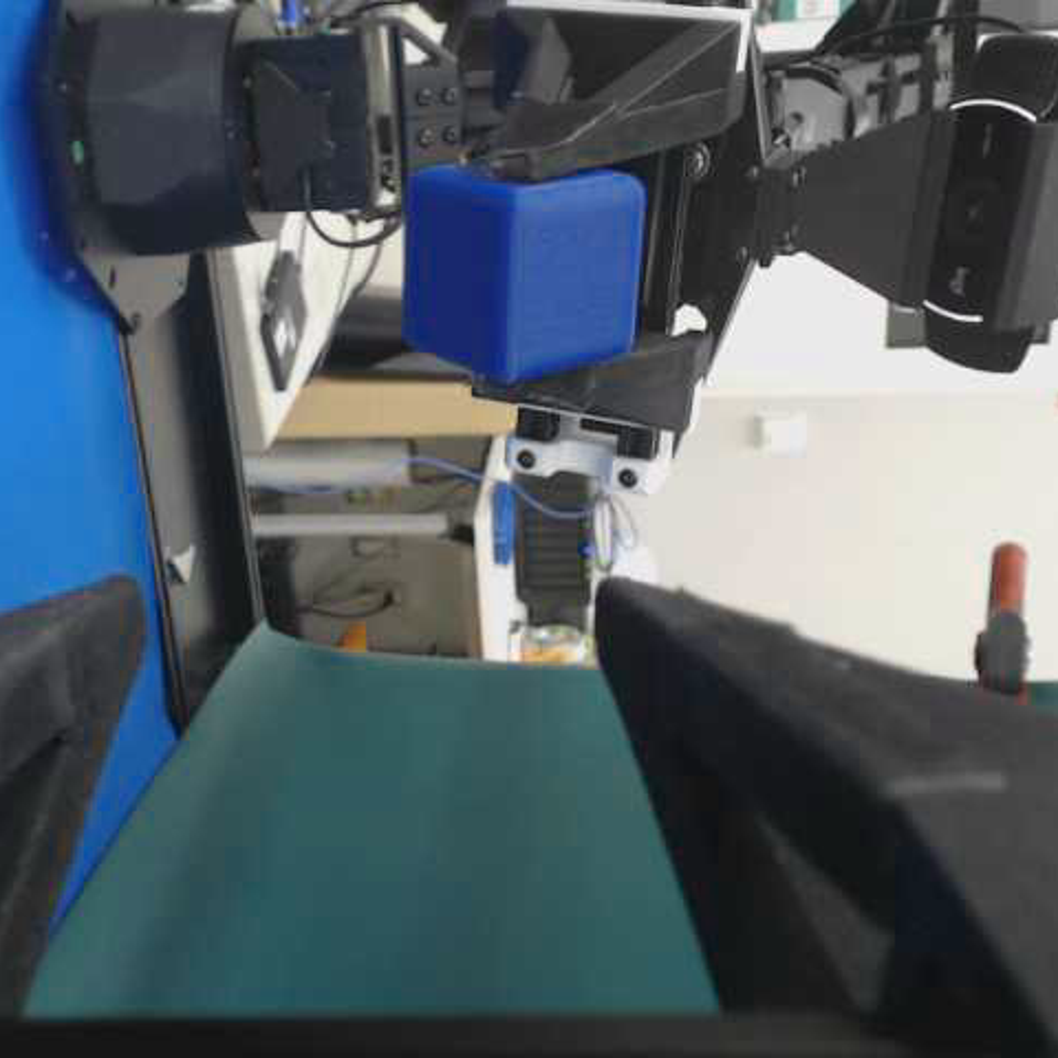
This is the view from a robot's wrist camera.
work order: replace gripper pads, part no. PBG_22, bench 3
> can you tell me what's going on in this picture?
a black robot gripper is holding a blue cube, seen past two dark gripper fingers in the foreground, with a green surface below and a blue panel on the left.
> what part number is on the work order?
the part number is PBG_22.
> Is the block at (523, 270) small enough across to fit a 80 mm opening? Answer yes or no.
Yes.
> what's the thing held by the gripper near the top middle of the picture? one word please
cube
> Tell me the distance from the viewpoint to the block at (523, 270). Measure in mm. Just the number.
301
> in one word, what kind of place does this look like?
lab
